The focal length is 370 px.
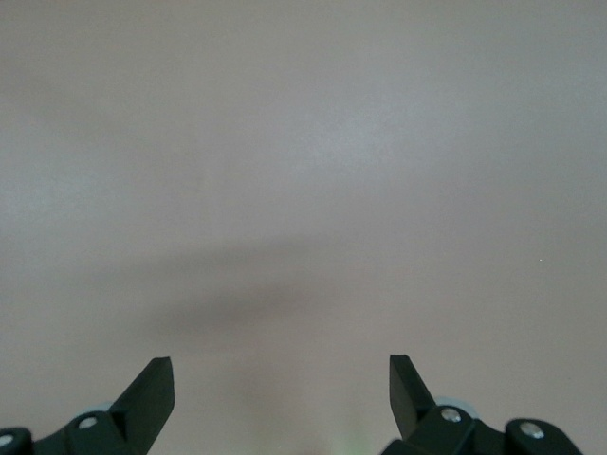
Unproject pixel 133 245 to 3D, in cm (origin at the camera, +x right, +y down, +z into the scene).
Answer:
(-31.8, 3.0, 67.4)

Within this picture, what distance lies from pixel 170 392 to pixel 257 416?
62.2 cm

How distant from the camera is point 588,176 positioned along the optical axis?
2.134ft

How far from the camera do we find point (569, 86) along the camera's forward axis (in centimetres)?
63.3

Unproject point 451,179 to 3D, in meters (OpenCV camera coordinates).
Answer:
(0.260, -0.088, 0.651)

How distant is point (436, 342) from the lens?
68.5 centimetres

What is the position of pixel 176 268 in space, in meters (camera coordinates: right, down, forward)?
(-0.238, 0.073, 0.676)

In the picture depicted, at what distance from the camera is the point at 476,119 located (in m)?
0.642

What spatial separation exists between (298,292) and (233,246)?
144mm

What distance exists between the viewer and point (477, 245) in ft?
2.180

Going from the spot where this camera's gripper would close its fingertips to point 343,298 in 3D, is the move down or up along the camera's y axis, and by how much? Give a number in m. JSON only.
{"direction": "down", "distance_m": 0.068}

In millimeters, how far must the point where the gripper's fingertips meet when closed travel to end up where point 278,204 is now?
509

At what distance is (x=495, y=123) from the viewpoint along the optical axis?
0.642m

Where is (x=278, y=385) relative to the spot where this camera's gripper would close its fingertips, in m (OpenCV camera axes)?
(-0.042, 0.239, 0.535)

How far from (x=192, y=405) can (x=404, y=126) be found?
654 millimetres

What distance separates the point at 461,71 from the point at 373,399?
24.45 inches

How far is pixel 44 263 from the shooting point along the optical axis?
0.675 meters

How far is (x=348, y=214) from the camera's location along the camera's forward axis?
661mm

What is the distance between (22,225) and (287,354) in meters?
0.545

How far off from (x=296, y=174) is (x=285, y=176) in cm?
2.1

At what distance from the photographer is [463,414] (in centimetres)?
10.4

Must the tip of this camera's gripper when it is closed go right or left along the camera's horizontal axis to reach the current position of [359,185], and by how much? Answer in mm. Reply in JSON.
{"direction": "right", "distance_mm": 107}
